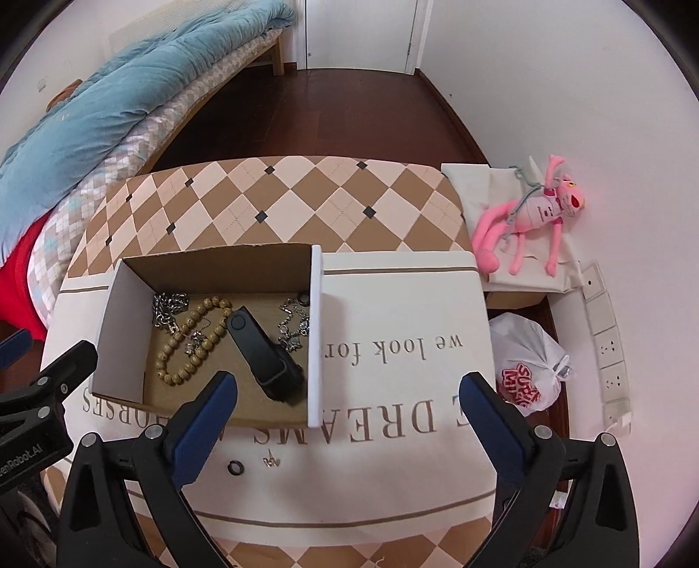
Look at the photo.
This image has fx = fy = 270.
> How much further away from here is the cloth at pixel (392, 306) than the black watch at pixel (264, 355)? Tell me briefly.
Just about 0.076 metres.
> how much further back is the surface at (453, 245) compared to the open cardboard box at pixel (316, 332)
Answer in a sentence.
The surface at (453, 245) is 0.122 metres farther back.
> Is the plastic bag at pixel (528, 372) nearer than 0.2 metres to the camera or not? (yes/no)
no
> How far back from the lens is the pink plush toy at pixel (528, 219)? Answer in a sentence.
It's roughly 0.579 metres from the lens.
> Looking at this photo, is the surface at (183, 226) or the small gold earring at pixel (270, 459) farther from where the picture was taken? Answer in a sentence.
The surface at (183, 226) is further.
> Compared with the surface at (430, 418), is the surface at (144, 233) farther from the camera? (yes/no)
yes
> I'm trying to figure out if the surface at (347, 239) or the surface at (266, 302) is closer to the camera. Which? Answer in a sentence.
Pretty sure it's the surface at (266, 302).
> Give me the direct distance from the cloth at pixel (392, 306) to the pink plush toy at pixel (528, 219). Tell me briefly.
Roughly 0.594 metres in a straight line.
